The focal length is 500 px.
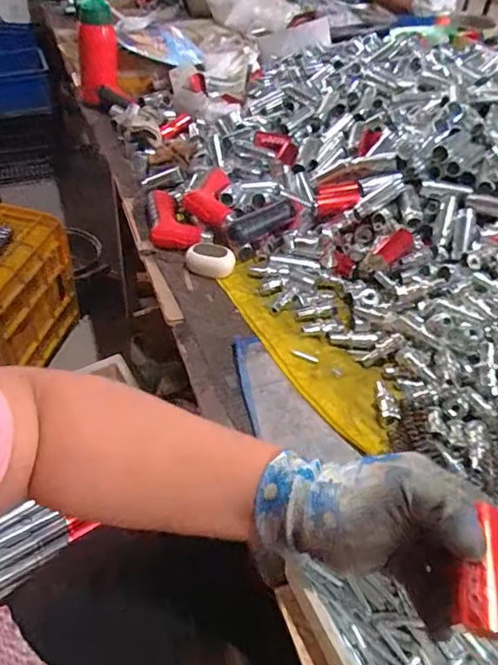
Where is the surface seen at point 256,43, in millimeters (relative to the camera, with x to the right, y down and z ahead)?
(17, -662, 1099)

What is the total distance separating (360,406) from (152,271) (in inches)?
12.66

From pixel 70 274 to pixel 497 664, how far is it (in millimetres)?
1139

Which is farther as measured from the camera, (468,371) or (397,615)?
(468,371)

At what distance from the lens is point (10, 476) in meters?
0.339

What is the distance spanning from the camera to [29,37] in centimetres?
163.8

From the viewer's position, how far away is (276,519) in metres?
0.311

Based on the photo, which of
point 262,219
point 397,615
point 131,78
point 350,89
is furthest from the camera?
point 131,78

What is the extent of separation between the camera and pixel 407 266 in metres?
0.624

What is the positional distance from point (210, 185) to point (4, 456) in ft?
1.734

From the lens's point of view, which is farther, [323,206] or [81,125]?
[81,125]

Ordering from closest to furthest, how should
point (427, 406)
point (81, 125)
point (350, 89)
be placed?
point (427, 406) < point (350, 89) < point (81, 125)

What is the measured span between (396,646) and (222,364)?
0.940ft

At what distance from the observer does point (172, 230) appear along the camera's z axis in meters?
0.680

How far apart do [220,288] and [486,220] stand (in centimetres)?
35.3

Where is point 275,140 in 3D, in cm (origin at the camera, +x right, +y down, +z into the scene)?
(4.4, -31.9, 80.8)

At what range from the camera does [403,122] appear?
77.9 centimetres

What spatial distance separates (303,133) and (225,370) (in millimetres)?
509

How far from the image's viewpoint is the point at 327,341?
581 mm

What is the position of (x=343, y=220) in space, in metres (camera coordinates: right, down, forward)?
(0.132, -0.158, 0.692)

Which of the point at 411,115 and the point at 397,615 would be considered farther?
the point at 411,115

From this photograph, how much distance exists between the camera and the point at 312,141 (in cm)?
82.6

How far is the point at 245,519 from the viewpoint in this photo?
1.069ft
